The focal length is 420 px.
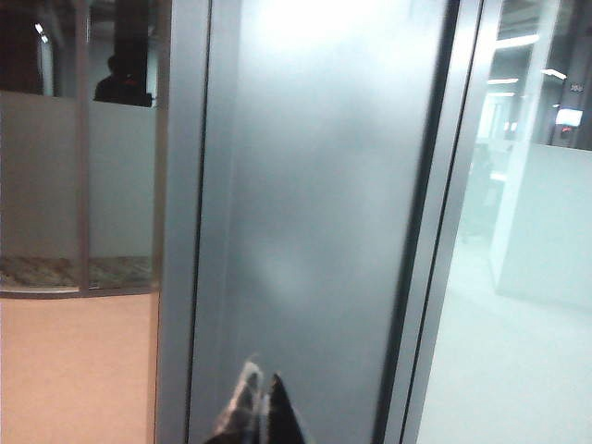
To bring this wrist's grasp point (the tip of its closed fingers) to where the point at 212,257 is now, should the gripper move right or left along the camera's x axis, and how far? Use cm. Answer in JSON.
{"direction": "left", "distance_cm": 6.9}

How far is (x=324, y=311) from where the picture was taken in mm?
428

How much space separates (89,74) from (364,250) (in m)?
2.386

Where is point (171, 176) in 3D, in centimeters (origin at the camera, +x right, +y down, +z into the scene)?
(-10.2, -3.6, 32.5)

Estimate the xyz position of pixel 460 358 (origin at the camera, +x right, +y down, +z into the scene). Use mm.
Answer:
(211, 183, 570)

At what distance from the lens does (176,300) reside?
35.3 centimetres

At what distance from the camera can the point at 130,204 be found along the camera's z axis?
2.488 m

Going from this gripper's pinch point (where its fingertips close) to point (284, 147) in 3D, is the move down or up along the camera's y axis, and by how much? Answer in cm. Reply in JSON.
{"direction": "up", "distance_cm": 10.4}

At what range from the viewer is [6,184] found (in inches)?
88.16

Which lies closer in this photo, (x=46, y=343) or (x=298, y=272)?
(x=298, y=272)

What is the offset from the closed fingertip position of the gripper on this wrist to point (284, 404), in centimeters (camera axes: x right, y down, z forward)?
(0.5, -0.2, -1.2)

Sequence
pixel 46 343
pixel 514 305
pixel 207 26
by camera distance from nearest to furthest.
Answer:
pixel 207 26 < pixel 514 305 < pixel 46 343

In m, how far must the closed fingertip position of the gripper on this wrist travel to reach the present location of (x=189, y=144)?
0.262

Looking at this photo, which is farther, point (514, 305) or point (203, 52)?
point (514, 305)

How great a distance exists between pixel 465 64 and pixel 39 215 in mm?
2500

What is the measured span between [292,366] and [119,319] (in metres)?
2.096

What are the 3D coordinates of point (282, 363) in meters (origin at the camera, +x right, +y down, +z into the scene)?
(-0.021, 0.141, 0.422)

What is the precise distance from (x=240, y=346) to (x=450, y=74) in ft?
1.080

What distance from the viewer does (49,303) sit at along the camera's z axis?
91.23 inches

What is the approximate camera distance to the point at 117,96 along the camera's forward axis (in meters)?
2.378

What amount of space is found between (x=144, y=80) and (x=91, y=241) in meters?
0.986

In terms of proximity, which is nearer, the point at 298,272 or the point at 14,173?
the point at 298,272

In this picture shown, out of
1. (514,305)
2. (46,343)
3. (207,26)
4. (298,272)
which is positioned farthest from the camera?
(46,343)

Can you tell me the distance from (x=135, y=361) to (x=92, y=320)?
1.540 ft

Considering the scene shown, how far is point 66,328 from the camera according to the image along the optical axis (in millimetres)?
2098

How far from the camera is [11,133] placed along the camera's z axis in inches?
86.44

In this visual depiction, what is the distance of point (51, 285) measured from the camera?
7.964ft
